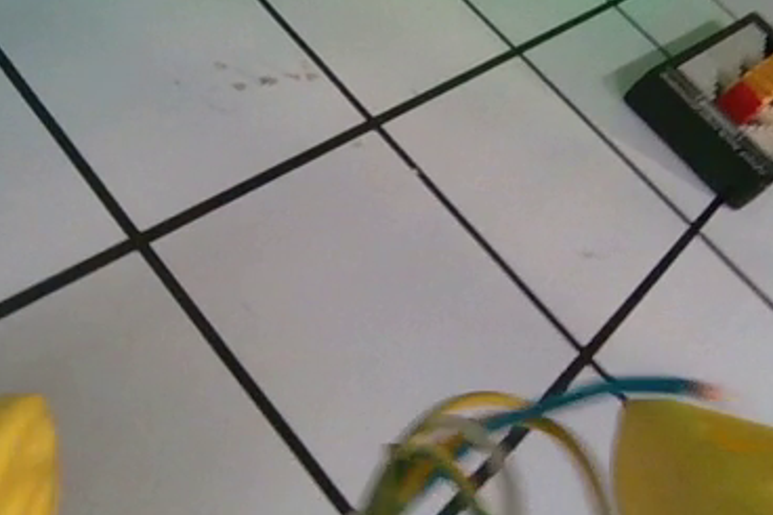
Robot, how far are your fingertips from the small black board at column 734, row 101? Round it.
33 centimetres from the fingertips.
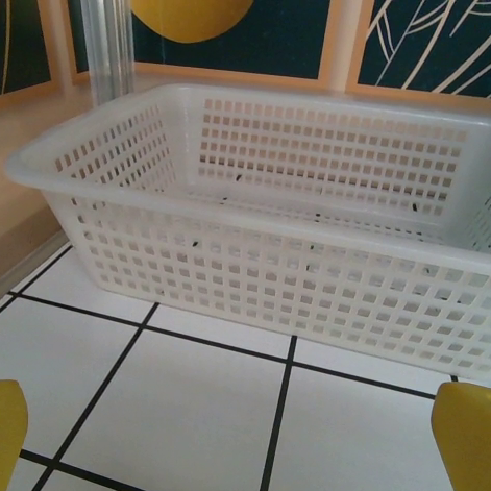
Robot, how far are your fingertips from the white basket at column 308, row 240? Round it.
11 centimetres from the fingertips.
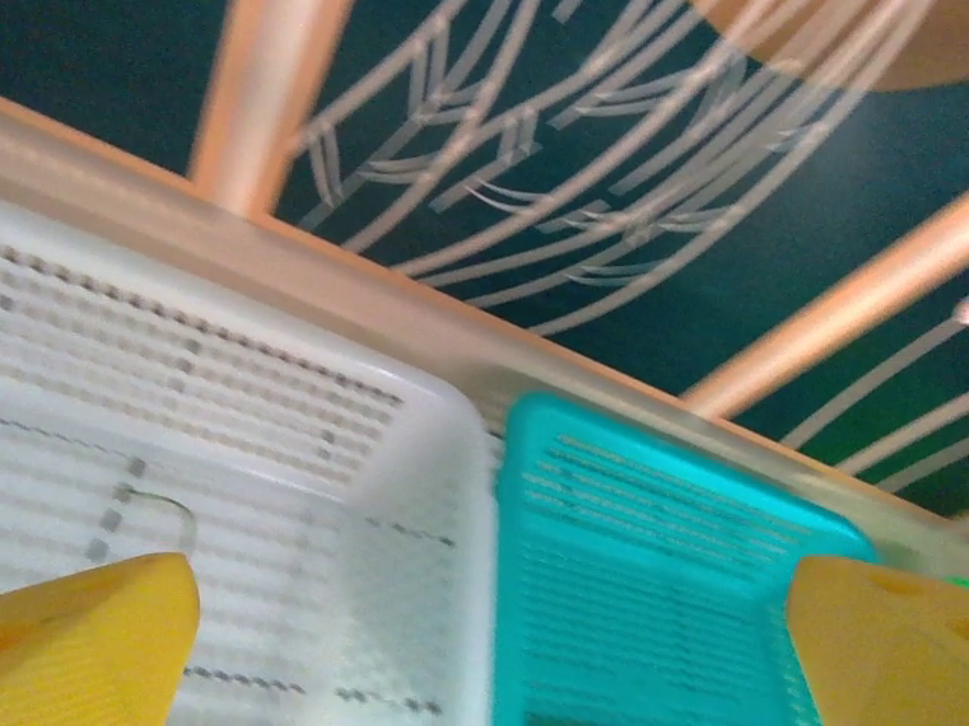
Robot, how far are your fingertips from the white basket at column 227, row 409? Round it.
28 centimetres from the fingertips.
